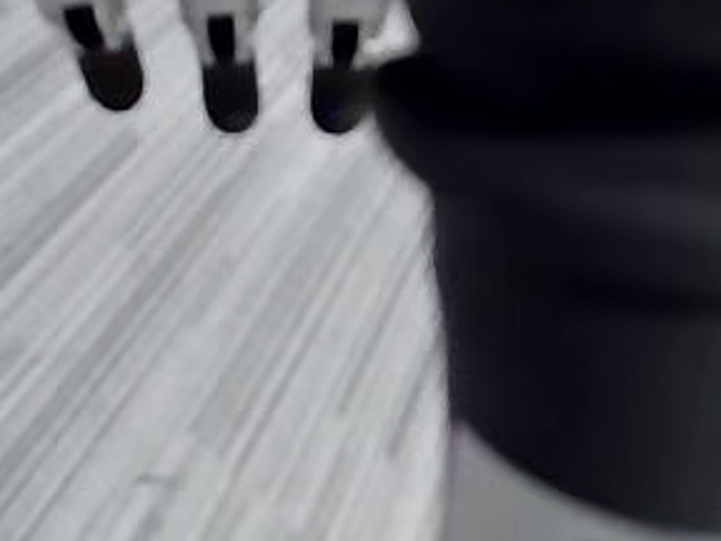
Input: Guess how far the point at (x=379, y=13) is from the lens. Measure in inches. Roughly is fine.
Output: Approx. 6 in.
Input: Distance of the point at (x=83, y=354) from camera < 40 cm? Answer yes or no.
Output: No.
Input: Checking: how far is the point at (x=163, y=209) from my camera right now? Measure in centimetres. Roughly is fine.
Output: Approx. 60 cm.
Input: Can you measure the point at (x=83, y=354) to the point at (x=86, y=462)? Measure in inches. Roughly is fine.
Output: Approx. 3 in.
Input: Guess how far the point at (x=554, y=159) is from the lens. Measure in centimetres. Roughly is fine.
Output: Approx. 7 cm.
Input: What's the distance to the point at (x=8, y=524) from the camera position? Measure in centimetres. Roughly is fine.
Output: Approx. 45 cm.
